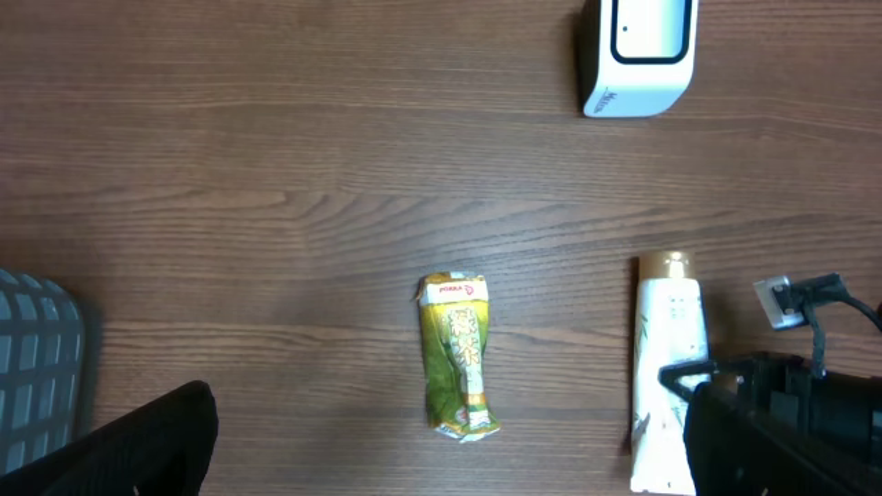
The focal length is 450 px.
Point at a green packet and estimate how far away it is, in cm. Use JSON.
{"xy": [455, 302], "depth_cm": 37.1}
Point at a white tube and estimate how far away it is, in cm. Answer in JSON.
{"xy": [671, 335], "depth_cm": 38.5}
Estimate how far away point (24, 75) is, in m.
0.41
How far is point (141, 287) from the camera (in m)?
0.40
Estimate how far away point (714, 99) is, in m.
0.46
